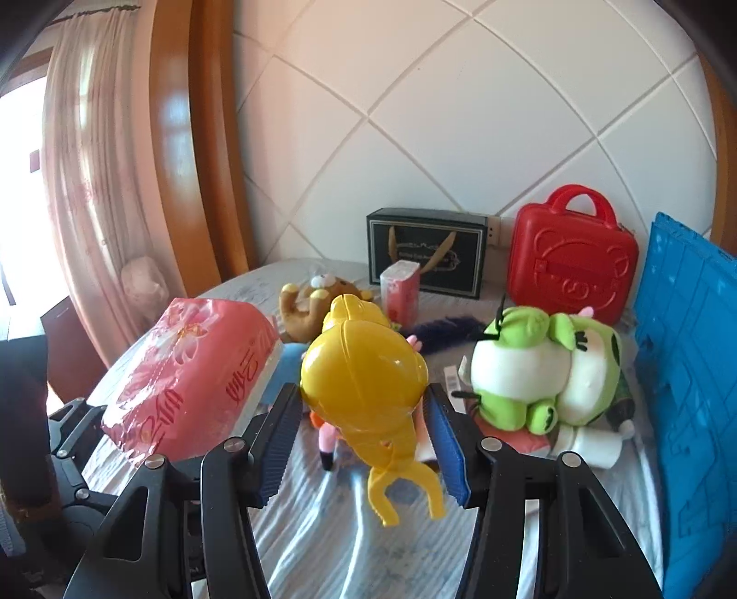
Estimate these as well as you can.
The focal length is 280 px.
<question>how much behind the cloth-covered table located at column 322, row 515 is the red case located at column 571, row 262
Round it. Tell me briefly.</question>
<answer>By about 19 centimetres.</answer>
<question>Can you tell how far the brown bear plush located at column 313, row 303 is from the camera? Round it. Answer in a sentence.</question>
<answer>It's 46 centimetres away.</answer>
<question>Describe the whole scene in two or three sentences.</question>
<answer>A table with a shiny covering stands by a tiled wall, holding soft toys, a gift-style box, a small carrying case and other items. A gripper in the foreground is holding a plastic toy, and another gripper at the left is beside a soft package. A curtain hangs by a bright window on the left, and a plastic crate stands on the right.</answer>
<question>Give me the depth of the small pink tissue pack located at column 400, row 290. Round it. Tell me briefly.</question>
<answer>Somewhere near 49 centimetres.</answer>
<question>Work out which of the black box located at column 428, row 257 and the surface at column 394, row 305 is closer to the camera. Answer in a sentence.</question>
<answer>The surface at column 394, row 305 is nearer the lens.</answer>
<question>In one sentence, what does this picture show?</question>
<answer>A black gripper holds up a shiny toy above a covered table cluttered with plush toys, packages and other household items.</answer>
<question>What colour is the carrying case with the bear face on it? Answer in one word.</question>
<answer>Red</answer>
